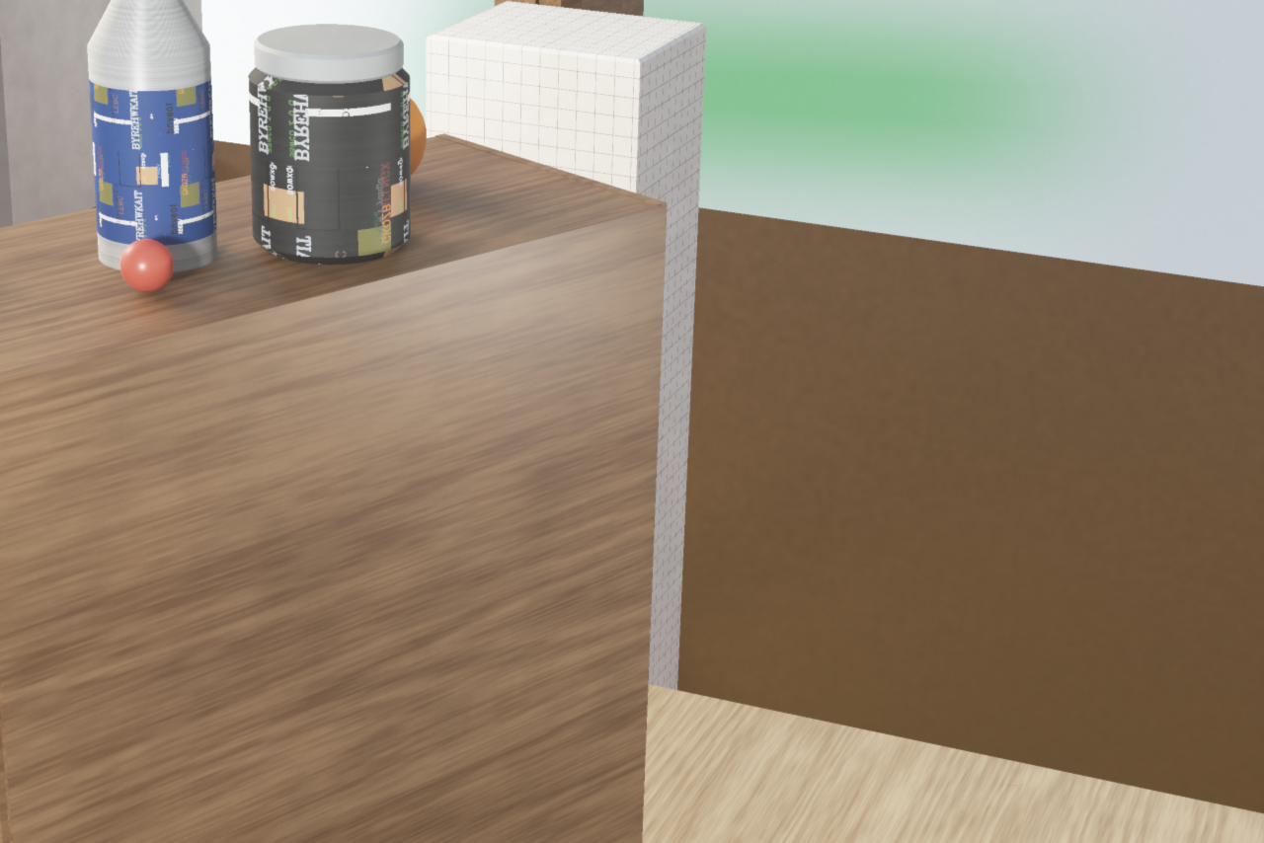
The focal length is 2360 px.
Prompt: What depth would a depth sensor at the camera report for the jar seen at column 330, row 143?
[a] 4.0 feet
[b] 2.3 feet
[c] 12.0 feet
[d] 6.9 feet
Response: a

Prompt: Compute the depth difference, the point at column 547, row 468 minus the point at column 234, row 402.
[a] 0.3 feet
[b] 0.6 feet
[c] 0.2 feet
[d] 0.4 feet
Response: b

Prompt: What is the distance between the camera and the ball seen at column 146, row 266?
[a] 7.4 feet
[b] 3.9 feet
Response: b

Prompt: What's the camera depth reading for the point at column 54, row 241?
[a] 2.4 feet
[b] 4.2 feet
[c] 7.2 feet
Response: b

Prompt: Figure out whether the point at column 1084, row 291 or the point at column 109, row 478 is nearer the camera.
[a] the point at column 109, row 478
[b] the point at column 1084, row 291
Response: a

